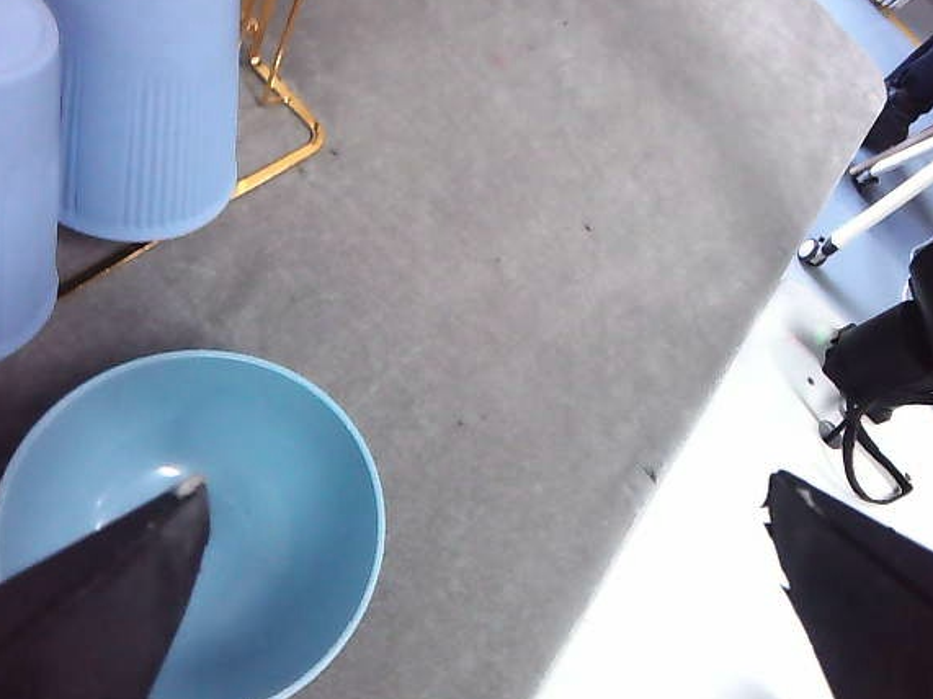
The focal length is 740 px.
For alignment with the bowl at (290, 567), is a left correction of the hand required? Write 1 for yes and 0 for no. 1
Approach-axis distance from fingertips to the bowl, please. I need it in inches. Roughly 5.0 inches.
If I want the jaws centered on the bowl vertically in the wrist view, how far up or down do I go, in inches? Down by 4.6 inches.
